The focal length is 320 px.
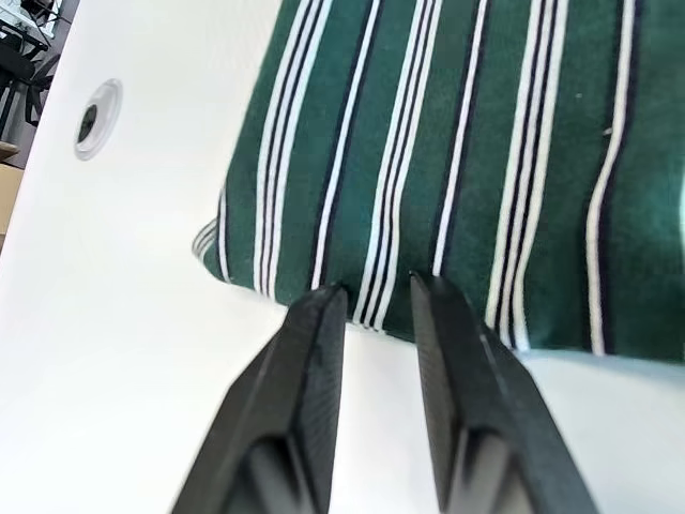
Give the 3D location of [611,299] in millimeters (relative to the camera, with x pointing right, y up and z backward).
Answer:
(59, -6, -75)

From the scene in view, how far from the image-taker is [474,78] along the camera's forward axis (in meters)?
0.10

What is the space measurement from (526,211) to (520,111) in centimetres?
2.7

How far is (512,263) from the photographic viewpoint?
9.0 centimetres

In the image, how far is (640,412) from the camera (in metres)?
0.08

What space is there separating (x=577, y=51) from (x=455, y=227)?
0.06 m

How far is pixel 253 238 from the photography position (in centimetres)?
12.3

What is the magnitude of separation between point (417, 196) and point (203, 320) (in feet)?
0.35

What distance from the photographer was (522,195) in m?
0.10

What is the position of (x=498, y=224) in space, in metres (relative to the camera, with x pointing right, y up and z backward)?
(0.040, 0.014, -0.092)

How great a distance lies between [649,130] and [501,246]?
42mm

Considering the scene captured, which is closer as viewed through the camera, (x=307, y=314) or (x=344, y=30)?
(x=307, y=314)

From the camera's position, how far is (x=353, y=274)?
0.10 metres

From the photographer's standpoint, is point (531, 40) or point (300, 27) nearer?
point (531, 40)

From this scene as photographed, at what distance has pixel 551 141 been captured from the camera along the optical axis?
0.09m

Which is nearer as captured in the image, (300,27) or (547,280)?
(547,280)

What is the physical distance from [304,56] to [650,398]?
0.500 feet

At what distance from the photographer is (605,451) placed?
0.254ft

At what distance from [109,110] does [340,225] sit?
0.26 metres

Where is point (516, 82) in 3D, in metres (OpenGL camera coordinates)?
(0.044, 0.053, -0.089)

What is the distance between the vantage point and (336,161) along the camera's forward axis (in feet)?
0.36
